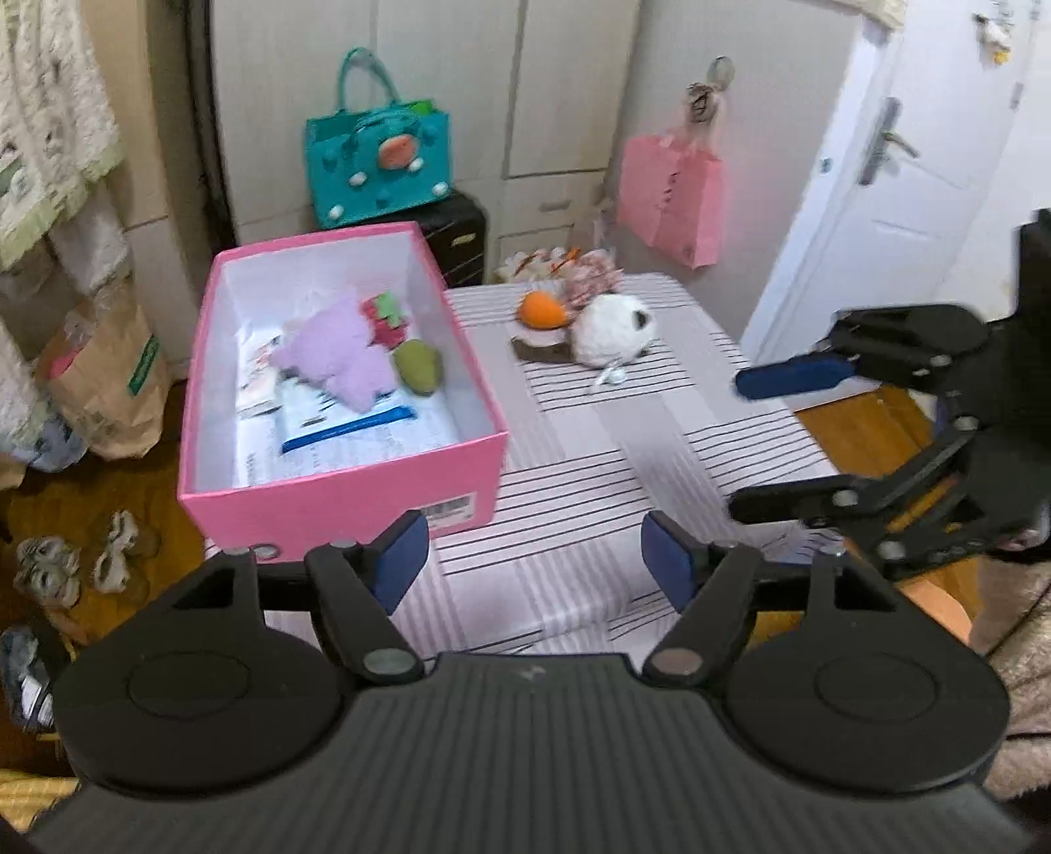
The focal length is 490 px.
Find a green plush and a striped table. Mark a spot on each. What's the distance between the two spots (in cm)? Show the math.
Green plush: pixel (419, 368), depth ≈ 42.8 cm
Striped table: pixel (592, 473), depth ≈ 41.5 cm
Difference in the image plane ≈ 17.6 cm
Depth difference = 42.8 − 41.5 = 1.3 cm
Total distance = √(difference in the image plane² + depth difference²) = √(17.6² + 1.3²) = 17.6 cm
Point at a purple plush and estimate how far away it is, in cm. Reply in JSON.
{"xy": [339, 355], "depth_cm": 39.0}
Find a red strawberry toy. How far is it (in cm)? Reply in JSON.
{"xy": [385, 322], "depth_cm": 46.1}
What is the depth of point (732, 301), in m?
1.067
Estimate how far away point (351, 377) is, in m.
0.389
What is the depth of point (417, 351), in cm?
43.5
